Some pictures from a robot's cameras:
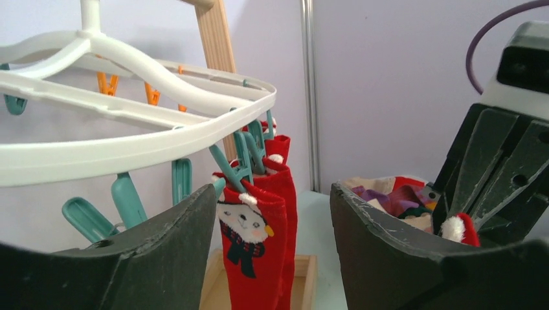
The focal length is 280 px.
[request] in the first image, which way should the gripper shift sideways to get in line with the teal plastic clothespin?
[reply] left
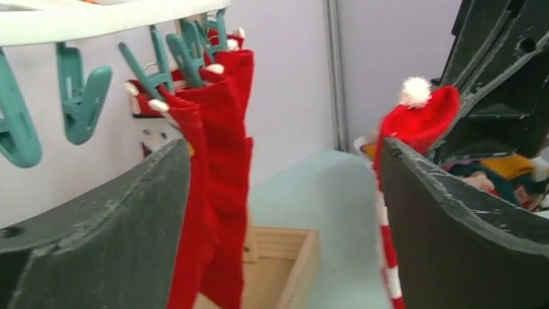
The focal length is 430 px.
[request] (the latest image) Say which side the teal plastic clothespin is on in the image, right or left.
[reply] left
